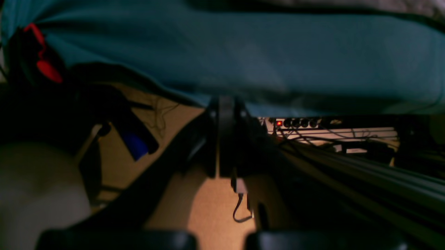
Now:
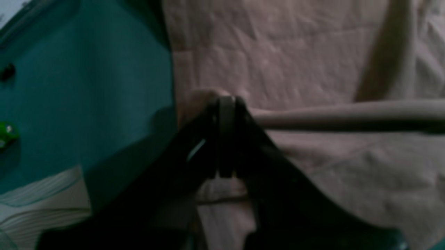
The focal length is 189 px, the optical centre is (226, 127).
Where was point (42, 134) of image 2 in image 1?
out of view
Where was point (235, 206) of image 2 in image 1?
out of view
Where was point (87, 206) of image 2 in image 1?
out of view
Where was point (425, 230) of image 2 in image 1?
out of view
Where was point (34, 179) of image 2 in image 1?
out of view
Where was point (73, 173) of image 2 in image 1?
out of view
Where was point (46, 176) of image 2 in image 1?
out of view
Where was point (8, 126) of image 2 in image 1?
out of view
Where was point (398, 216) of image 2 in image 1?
out of view
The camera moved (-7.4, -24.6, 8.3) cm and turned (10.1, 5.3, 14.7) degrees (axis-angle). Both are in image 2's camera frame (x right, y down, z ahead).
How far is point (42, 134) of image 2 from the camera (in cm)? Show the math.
In image 1: out of view, so can't triangulate
Depth ≈ 13.3 cm
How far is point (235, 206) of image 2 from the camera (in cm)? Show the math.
In image 1: out of view, so can't triangulate
Depth ≈ 12.9 cm
